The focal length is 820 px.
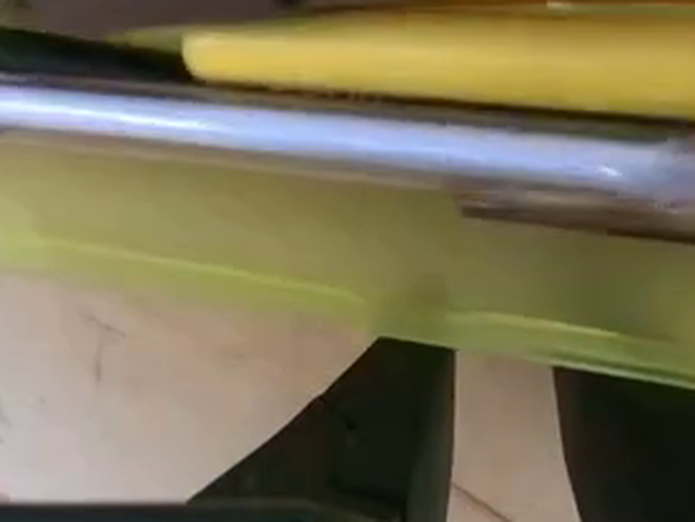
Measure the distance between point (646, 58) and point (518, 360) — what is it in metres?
0.052

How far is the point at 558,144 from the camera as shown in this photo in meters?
0.085

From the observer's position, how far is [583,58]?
0.267ft

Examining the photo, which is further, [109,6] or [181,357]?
[181,357]

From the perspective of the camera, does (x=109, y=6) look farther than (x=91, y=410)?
No

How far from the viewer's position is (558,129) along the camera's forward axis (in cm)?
8.5

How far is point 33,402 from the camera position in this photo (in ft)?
0.516

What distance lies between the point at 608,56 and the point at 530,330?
45 millimetres

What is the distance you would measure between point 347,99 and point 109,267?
67 mm

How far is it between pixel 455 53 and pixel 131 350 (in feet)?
0.283

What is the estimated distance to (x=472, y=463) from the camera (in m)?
0.121

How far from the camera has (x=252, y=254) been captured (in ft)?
0.433

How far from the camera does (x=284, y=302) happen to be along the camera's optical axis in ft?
0.435

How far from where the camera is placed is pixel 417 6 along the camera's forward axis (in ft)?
0.290

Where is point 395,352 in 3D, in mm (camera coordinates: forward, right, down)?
(86, 5, 9)

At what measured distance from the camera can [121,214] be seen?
140 mm

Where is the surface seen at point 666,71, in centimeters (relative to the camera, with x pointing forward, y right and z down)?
(7.9, 3.2, -1.9)

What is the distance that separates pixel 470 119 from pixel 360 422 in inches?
1.44

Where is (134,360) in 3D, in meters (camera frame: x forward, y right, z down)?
(0.147, -0.036, 0.017)

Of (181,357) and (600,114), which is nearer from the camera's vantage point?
(600,114)

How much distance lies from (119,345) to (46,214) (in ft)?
0.084

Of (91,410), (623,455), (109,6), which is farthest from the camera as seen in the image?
(91,410)

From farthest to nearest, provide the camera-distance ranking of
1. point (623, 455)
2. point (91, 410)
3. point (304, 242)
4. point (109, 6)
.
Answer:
point (91, 410) → point (304, 242) → point (109, 6) → point (623, 455)
